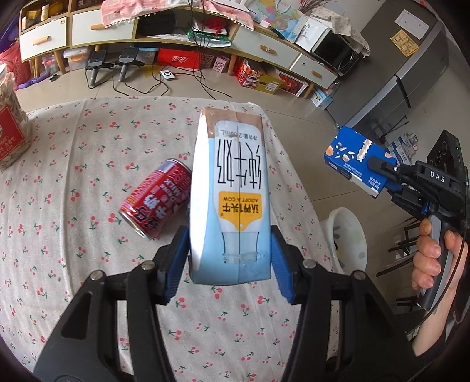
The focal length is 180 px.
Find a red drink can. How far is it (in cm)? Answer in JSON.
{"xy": [157, 200], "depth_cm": 16.7}
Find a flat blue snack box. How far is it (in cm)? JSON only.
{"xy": [355, 156], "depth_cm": 17.3}
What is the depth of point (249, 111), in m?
0.373
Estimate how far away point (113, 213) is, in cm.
18.4
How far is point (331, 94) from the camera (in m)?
1.338
